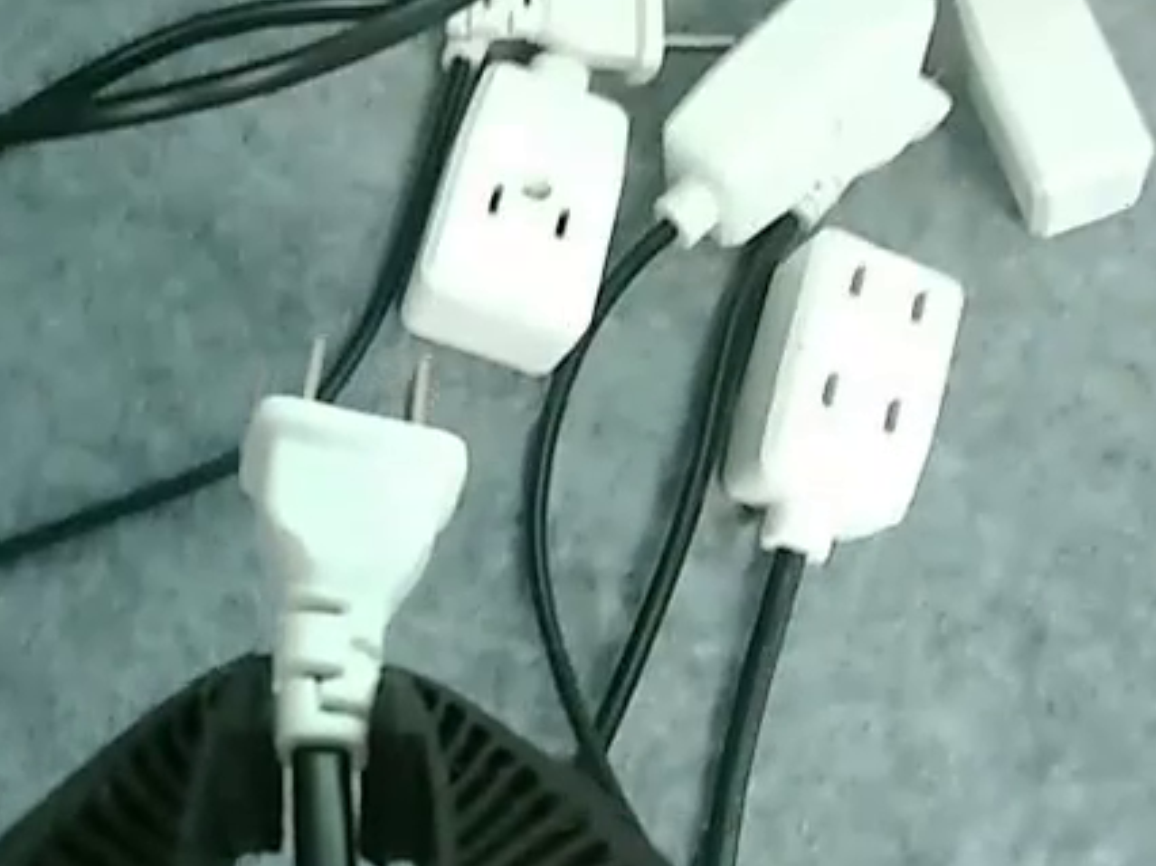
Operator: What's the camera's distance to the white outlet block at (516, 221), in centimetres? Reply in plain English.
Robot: Seen from the camera, the white outlet block at (516, 221) lies at a depth of 20.3 centimetres.
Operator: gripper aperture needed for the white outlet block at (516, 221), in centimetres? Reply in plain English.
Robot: The white outlet block at (516, 221) is approximately 3.0 centimetres in width.
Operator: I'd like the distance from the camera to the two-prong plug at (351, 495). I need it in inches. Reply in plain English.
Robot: Measured from the camera, the two-prong plug at (351, 495) is 5.3 inches away.
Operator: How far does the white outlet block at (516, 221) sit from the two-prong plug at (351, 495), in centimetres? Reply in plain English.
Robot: The direct distance between the two-prong plug at (351, 495) and the white outlet block at (516, 221) works out to 8.5 centimetres.
